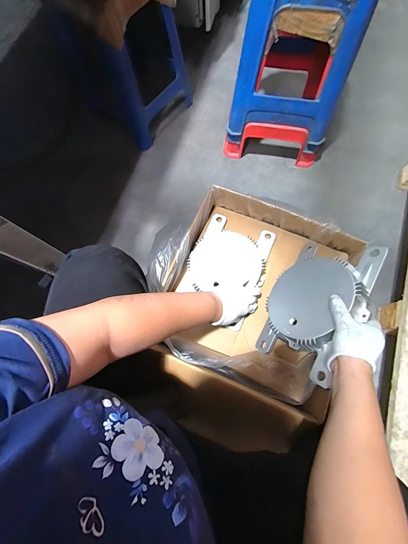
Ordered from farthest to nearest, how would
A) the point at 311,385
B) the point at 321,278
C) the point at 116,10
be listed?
the point at 116,10 → the point at 311,385 → the point at 321,278

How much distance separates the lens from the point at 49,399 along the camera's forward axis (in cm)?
22.6

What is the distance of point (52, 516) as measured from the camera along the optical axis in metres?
0.179

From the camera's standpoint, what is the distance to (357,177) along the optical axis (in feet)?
2.849

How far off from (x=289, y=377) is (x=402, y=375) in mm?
289

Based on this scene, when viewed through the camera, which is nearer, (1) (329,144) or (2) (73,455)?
(2) (73,455)

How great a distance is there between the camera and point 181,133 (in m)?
0.959

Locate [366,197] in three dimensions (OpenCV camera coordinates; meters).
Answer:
(0.571, -0.263, 0.838)

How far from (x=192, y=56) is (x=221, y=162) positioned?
505 mm

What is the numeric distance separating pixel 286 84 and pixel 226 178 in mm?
506

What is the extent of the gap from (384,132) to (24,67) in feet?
4.781

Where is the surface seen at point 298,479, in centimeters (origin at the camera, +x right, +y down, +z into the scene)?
(14.0, 30.9, 35.4)

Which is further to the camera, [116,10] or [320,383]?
[116,10]

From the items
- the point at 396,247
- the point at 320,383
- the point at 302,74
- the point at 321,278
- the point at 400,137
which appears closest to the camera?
the point at 320,383

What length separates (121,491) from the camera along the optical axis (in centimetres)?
21.8

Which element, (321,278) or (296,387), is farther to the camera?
(296,387)

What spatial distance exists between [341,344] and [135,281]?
33.6 centimetres

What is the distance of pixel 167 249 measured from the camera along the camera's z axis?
56.7 cm

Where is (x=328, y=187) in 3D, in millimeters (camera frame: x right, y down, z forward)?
(453, -310, 870)

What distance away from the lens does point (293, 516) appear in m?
0.313

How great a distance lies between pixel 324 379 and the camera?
39.2cm

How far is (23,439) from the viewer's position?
0.605ft

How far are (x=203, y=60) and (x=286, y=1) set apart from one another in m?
0.627
